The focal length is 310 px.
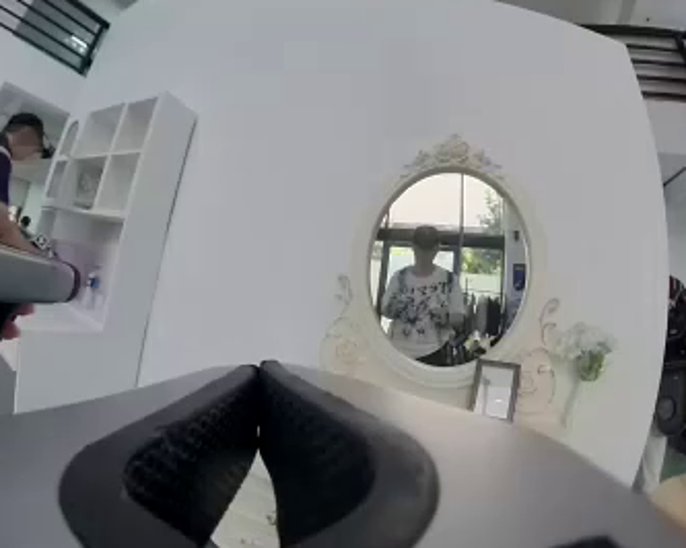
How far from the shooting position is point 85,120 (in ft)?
4.282

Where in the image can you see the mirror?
(450, 260)

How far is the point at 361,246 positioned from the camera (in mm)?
1011

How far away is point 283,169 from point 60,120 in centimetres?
297.3

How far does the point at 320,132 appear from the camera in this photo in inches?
45.39

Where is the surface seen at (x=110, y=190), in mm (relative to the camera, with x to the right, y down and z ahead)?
(-1115, -374, 1190)

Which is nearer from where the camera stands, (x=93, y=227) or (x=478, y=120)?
(x=478, y=120)

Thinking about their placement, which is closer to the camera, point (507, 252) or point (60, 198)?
point (507, 252)

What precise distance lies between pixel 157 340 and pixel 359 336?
0.983 m

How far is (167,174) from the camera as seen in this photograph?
1.298 metres

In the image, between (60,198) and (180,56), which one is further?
(180,56)

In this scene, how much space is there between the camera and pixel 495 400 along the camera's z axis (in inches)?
32.18

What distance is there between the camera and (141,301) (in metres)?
1.289

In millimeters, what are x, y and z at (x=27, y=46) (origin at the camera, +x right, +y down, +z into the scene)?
(-2924, -2103, 1457)

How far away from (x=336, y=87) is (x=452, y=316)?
3.146 ft

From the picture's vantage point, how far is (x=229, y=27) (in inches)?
55.68

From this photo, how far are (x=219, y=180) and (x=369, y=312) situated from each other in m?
0.894

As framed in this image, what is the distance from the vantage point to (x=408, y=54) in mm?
1056
